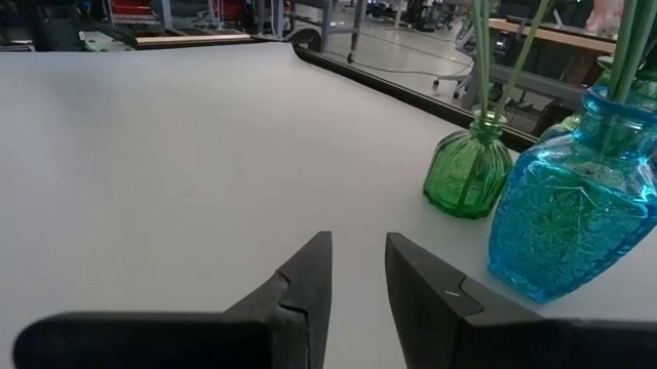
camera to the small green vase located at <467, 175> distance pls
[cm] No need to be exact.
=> 26 centimetres.
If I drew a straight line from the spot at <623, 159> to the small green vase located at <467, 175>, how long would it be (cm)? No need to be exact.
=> 11 centimetres.
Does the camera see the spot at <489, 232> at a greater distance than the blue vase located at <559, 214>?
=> Yes.
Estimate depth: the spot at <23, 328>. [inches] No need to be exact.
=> 6 inches.
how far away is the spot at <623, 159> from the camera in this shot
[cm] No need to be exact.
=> 16 centimetres.
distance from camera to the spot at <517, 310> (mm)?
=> 61 millimetres.
